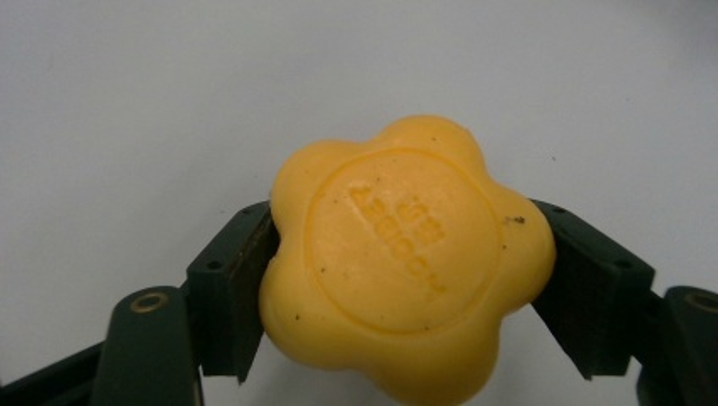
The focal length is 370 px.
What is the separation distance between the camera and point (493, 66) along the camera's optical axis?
16.4 centimetres

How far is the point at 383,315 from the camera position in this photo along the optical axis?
0.213 ft

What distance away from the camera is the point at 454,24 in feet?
0.563

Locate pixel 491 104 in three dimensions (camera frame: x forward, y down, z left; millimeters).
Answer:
(157, -43, -57)

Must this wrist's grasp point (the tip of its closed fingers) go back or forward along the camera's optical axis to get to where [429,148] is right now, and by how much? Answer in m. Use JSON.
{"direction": "back", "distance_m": 0.038}

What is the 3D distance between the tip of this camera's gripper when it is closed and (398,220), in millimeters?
46

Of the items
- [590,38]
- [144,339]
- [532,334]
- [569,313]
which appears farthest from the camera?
[590,38]

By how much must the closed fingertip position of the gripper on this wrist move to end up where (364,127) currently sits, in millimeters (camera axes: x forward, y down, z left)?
(39, -39, 7)

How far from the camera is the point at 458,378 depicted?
2.56 inches

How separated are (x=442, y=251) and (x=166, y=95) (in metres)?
0.147

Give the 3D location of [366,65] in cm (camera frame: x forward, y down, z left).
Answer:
(16.4, -6.2, -0.3)

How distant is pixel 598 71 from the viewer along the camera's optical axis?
0.533 feet

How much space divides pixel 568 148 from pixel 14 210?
8.71 inches

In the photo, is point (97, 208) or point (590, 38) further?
point (590, 38)

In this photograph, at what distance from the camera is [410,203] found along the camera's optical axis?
6.9cm

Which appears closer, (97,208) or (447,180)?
(447,180)

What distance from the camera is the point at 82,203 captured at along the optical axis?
143mm

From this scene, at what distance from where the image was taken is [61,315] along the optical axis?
0.421ft

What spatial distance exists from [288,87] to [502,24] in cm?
10.4

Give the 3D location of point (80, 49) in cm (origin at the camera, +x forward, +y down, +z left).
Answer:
(16.8, -7.1, 12.9)

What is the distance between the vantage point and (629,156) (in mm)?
148

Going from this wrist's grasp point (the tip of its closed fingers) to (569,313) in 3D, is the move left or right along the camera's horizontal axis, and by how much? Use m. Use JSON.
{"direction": "right", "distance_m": 0.035}

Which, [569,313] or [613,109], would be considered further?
[613,109]

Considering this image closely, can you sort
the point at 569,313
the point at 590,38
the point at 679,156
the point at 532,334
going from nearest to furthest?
1. the point at 569,313
2. the point at 532,334
3. the point at 679,156
4. the point at 590,38

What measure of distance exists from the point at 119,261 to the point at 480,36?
178 mm

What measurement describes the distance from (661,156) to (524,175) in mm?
58
